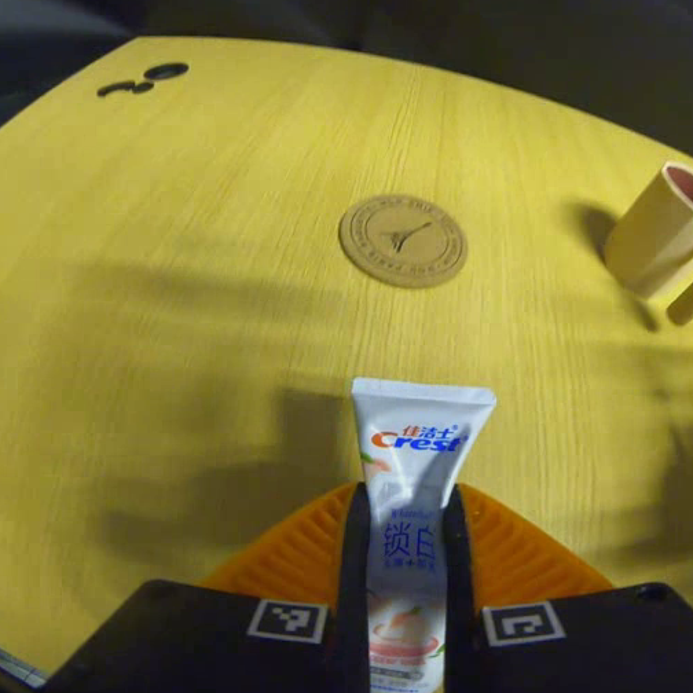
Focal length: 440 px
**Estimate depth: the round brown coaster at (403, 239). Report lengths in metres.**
Roughly 0.303 m

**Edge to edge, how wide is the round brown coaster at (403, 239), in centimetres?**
Roughly 9.0 cm

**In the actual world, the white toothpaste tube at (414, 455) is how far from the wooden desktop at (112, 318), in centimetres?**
Roughly 19.5 cm

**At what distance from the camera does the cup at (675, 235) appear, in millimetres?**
Roughly 277 mm

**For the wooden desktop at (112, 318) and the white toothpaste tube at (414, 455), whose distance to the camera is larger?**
The wooden desktop

